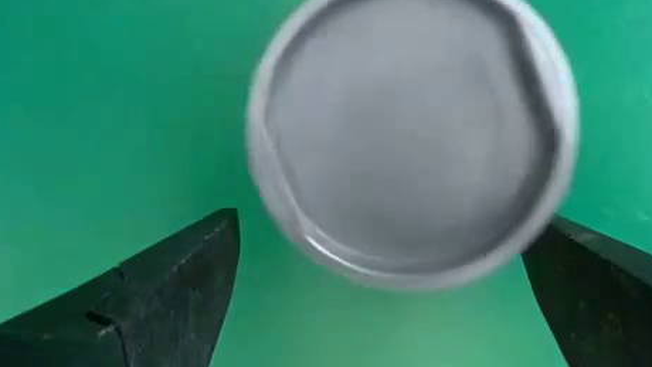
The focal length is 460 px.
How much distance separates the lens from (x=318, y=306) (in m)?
0.14

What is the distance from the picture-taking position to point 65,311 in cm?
6.4

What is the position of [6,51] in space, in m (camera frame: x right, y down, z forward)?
(-0.093, -0.039, 0.135)

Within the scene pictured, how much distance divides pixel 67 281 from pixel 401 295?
0.10 m

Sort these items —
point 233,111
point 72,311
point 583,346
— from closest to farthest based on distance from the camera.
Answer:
point 72,311 < point 583,346 < point 233,111

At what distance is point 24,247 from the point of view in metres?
0.14

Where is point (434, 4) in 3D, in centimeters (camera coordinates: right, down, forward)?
(2.2, -3.6, 8.9)

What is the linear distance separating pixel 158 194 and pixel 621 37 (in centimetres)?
13.6

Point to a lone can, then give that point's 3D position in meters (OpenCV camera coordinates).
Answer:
(413, 122), at (0.018, -0.012, 0.092)

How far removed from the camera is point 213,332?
0.307 ft

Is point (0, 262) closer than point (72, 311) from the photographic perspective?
No

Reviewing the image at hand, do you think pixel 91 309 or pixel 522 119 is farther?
pixel 522 119

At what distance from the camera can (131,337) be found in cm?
6.4

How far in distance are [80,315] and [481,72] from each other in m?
0.08

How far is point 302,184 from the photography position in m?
0.10

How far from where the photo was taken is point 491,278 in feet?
0.43

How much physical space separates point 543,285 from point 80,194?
0.13 metres

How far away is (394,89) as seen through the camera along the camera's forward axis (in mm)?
91
